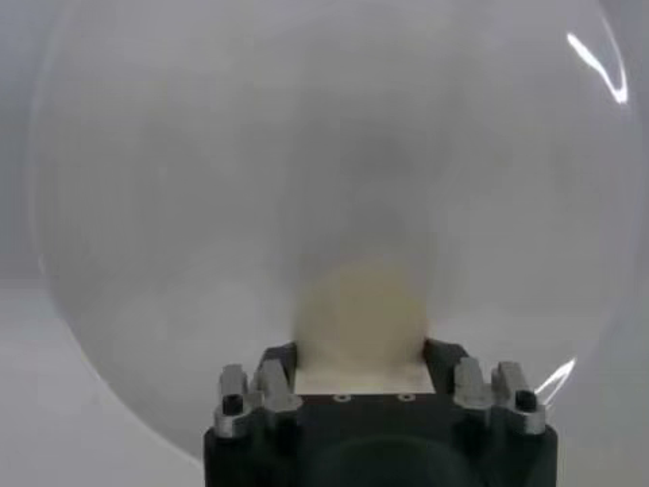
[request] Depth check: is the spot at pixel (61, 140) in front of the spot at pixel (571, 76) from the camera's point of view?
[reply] Yes.
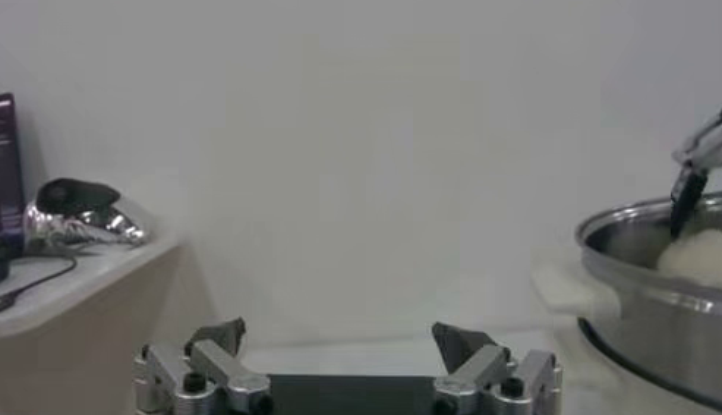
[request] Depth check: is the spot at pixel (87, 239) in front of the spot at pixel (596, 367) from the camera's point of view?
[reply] No.
